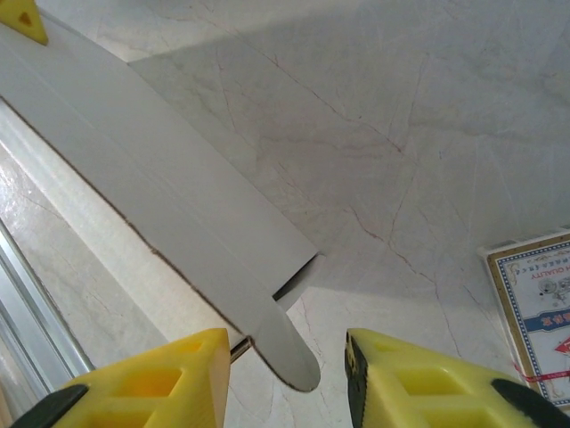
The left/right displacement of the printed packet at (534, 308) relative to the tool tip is thirteen centimetres right.
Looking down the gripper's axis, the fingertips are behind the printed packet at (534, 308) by seven centimetres.
